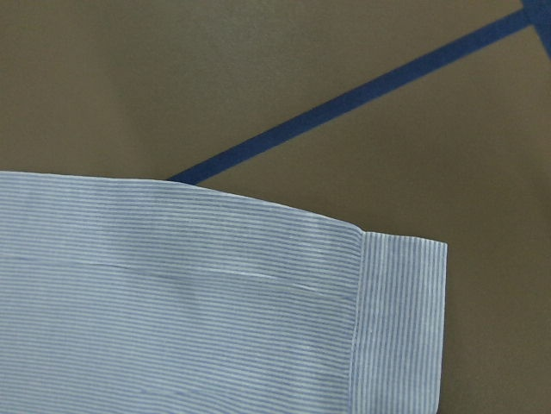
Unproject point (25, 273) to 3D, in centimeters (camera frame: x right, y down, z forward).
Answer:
(-15.0, 4.1, 23.8)

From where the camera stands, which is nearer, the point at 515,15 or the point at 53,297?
the point at 515,15

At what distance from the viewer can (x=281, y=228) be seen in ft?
0.703

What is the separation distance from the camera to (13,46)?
0.795 feet

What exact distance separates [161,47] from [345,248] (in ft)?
0.508

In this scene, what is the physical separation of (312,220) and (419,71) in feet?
0.317

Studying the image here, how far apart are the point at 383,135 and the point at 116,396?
0.684 feet

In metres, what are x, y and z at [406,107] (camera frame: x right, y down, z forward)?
(0.069, -0.052, 0.211)

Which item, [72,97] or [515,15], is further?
[72,97]

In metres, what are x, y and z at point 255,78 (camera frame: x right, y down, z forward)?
(-0.012, -0.071, 0.222)

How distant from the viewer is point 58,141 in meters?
0.237

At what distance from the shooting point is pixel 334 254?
0.693 ft

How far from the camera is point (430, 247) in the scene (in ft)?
0.668

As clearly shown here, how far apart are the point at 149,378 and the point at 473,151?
21.5 cm

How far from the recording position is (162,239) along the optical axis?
22.5cm

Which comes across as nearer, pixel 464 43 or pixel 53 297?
pixel 464 43

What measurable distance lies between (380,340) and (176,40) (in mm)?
199

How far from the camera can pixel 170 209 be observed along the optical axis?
0.739 feet

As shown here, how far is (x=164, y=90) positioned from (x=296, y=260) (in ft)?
0.402

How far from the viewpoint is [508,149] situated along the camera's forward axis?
20.3 centimetres

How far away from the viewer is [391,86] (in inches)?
8.34
